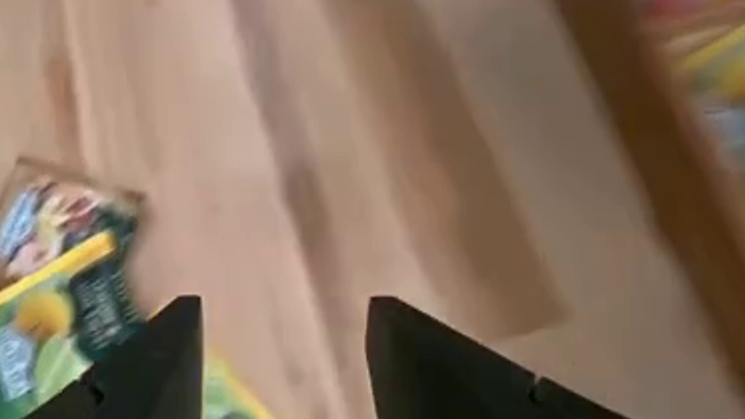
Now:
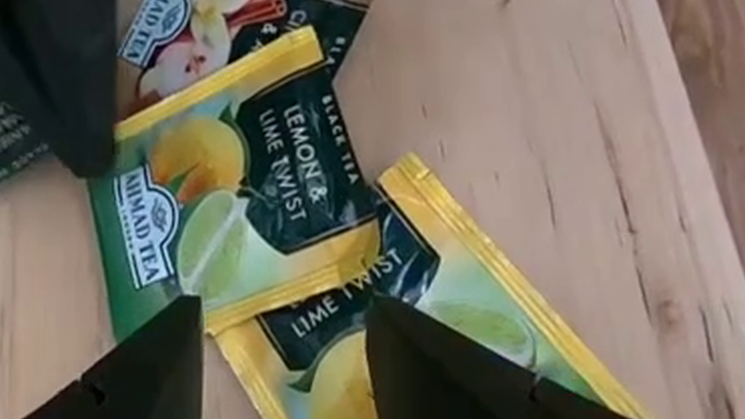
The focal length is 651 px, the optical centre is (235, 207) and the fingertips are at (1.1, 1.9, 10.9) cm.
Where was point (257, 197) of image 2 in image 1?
[79, 336]
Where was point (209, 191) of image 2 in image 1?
[50, 335]
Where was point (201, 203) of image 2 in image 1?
[46, 343]
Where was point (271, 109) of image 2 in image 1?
[85, 282]
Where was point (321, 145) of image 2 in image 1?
[114, 302]
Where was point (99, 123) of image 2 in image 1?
out of view
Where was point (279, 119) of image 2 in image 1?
[89, 288]
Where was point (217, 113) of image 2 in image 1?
[54, 286]
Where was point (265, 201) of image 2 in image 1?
[83, 337]
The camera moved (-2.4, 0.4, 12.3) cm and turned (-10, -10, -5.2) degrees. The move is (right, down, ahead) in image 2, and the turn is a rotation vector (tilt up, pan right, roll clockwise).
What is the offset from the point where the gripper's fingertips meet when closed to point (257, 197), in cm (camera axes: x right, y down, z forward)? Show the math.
Same point in image 1: (79, 336)
Lens distortion: small
With the camera's turn undone = (79, 336) rotated by (10, 10, 5.2) degrees = (192, 210)
Parallax in x = 192 − 257 = -65 px
Pixels from centre = 192 − 235 = -43 px
Depth = (focal length × move right − pixels from centre × move ahead) / parallax = (651 × (-2.4) − (-43) × 12.3) / (-65) = (-1562.4 − (-528.9)) / (-65) = -1033.5 / (-65) = 15.9 cm
Right of the camera = (x − centre x) × depth / focal length = (257 − 235) × 15.9 / 651 = 0.5 cm
Down from the camera = (y − centre y) × depth / focal length = (197 − 207) × 15.9 / 651 = -0.2 cm
From the fingertips = (right, down, depth) − fingertips = (0.5, -0.2, 15.9) − (1.1, 1.9, 10.9) = (-0.6, -2.1, 5.0) cm
Would the fingertips close on that exact spot? no
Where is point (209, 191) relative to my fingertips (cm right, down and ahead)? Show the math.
Same point in image 1: (50, 335)
Lens distortion: small
With the camera's turn undone = (50, 335) rotated by (10, 10, 5.2) degrees = (165, 206)
Parallax in x = 165 − 209 = -44 px
Pixels from centre = 165 − 235 = -70 px
Depth = (focal length × move right − pixels from centre × move ahead) / parallax = (651 × (-2.4) − (-70) × 12.3) / (-44) = (-1562.4 − (-861)) / (-44) = -701.4 / (-44) = 15.9 cm
Right of the camera = (x − centre x) × depth / focal length = (209 − 235) × 15.9 / 651 = -0.6 cm
Down from the camera = (y − centre y) × depth / focal length = (191 − 207) × 15.9 / 651 = -0.4 cm
From the fingertips = (right, down, depth) − fingertips = (-0.6, -0.4, 15.9) − (1.1, 1.9, 10.9) = (-1.7, -2.3, 5.0) cm
Would the fingertips close on that exact spot? no
